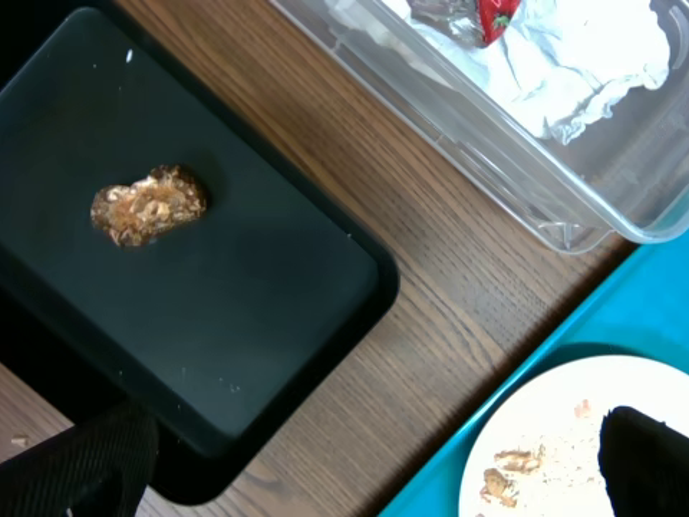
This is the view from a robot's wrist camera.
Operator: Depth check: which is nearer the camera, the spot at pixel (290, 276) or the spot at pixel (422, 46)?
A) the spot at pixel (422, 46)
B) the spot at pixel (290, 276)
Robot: A)
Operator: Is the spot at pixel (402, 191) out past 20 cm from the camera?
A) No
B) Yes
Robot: B)
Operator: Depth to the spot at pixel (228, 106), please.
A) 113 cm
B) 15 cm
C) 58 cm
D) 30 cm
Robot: D)
